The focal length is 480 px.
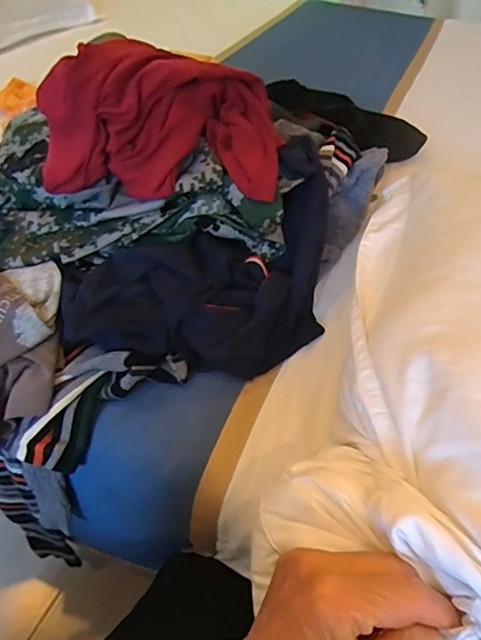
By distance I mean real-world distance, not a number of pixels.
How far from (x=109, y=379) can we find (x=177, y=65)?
1.164 ft

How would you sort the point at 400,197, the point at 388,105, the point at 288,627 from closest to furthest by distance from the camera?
the point at 288,627 < the point at 400,197 < the point at 388,105

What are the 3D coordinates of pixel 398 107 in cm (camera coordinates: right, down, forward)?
(35.0, -47.0, 105.4)

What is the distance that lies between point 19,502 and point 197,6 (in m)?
1.514

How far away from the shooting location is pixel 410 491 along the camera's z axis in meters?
0.287

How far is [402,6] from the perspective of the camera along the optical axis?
1.736 metres

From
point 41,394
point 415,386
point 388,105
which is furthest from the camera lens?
point 388,105

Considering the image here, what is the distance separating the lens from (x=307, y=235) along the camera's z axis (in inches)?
22.97

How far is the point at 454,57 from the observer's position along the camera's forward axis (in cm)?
123.1

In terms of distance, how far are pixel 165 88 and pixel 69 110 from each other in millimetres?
109

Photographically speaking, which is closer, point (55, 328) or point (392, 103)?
point (55, 328)

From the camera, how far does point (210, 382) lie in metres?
0.531

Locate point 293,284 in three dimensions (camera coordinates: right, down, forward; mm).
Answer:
(64, -43, 570)

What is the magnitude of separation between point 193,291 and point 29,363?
192 millimetres

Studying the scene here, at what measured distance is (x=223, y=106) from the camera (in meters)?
0.569

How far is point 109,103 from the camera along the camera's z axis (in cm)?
52.4

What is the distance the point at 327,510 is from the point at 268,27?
149.7cm

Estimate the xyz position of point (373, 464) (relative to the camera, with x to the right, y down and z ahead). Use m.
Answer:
(0.092, 0.100, 0.329)

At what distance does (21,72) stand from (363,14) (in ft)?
3.844

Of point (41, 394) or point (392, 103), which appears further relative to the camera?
point (392, 103)

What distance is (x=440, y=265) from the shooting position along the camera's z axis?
0.419 m

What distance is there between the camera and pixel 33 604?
2.974 feet

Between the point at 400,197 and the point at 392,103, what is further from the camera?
the point at 392,103
